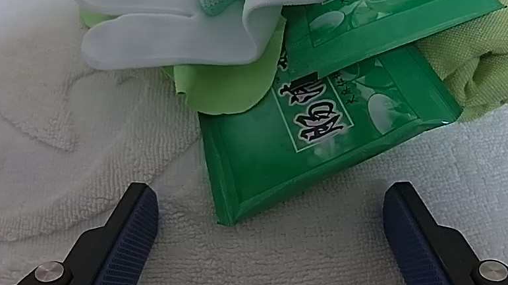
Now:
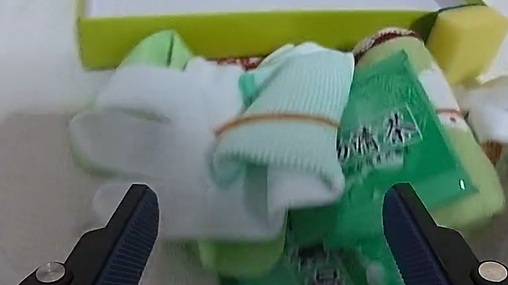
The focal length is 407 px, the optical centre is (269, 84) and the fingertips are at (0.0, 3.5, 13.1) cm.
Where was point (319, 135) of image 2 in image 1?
out of view
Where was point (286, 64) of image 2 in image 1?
out of view
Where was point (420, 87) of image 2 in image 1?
out of view
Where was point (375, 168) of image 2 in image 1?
out of view
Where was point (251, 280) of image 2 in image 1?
[233, 117]
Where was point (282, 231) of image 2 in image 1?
[270, 52]
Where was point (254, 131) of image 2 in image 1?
out of view
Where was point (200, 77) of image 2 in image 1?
out of view
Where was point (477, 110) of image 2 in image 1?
out of view
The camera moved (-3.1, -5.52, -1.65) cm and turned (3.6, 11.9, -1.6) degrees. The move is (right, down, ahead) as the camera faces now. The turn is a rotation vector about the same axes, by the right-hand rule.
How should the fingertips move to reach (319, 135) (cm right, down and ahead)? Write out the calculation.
Match in image 1: out of view, so can't triangulate
Depth: about 14.9 cm
Right of the camera = (x - centre x) * depth / focal length = (319 - 269) * 14.9 / 407 = 1.8 cm
Down from the camera = (y - centre y) * depth / focal length = (135 - 84) * 14.9 / 407 = 1.9 cm
Offset = (right, down, depth) - fingertips = (1.8, 1.9, 14.9) - (0.0, 3.5, 13.1) = (1.8, -1.6, 1.8) cm
Would closing now pinch that exact spot? no
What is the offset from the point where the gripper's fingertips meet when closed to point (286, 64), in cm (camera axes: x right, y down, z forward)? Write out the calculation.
Match in image 1: out of view, so can't triangulate
Depth: about 18.3 cm
Right of the camera = (x - centre x) * depth / focal length = (286 - 269) * 18.3 / 407 = 0.8 cm
Down from the camera = (y - centre y) * depth / focal length = (64 - 84) * 18.3 / 407 = -0.9 cm
Offset = (right, down, depth) - fingertips = (0.8, -0.9, 18.3) - (0.0, 3.5, 13.1) = (0.8, -4.4, 5.2) cm
Would closing now pinch that exact spot? no
